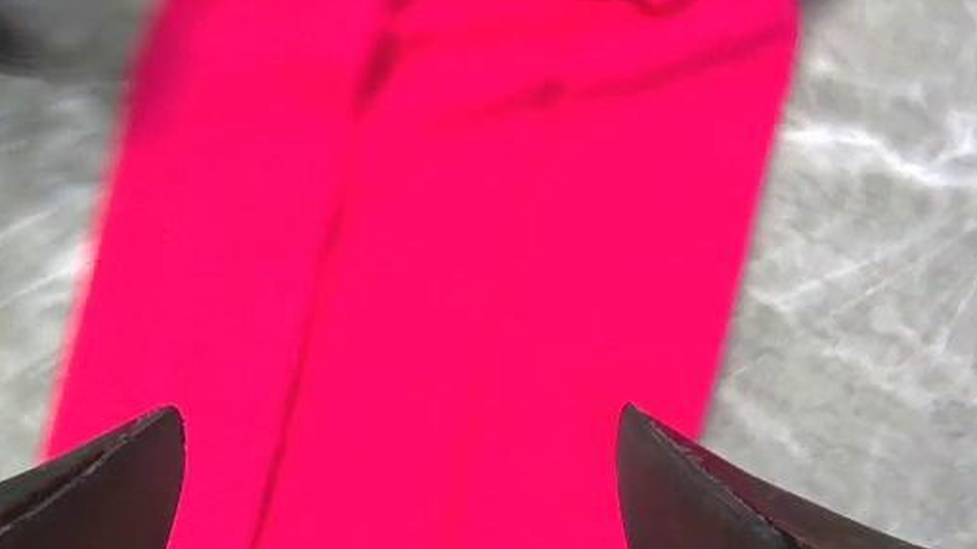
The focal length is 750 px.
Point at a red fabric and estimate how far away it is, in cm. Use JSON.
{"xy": [442, 155], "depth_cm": 29.9}
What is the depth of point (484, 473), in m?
0.298
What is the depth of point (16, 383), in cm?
33.7
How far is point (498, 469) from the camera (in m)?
0.297
